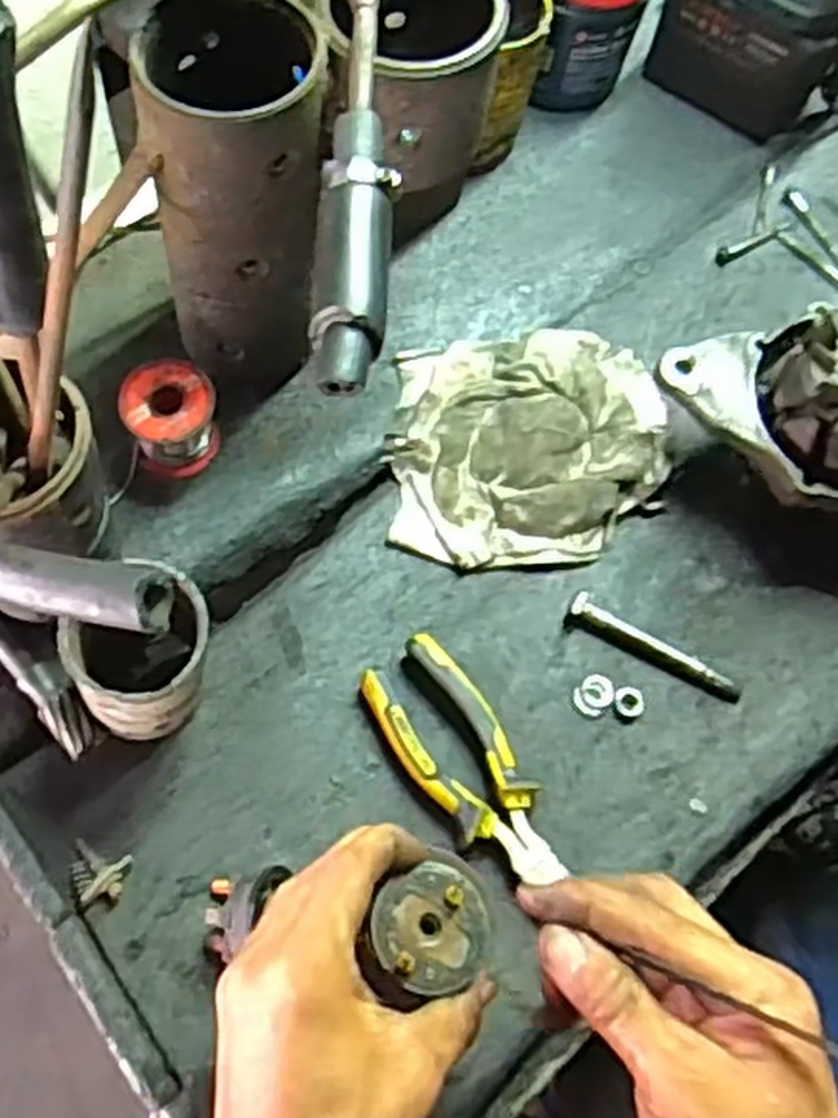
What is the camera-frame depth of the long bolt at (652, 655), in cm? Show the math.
Edges: (568, 606), (740, 690)
True size parallel to the image plane ≈ 10.7 cm
Apparent size = √((740 - 568)² + (690 - 606)²) = 191 px
Focal length ≈ 990 px
Depth = focal length × true size / apparent size = 990 × 10.7 / 191 = 55.5 cm
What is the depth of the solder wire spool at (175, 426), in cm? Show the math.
Edges: (171, 358), (171, 480)
True size parallel to the image plane ≈ 7.3 cm
Apparent size = 480 - 358 = 122 px
Depth = focal length × true size / apparent size = 990 × 7.3 / 122 = 59.2 cm
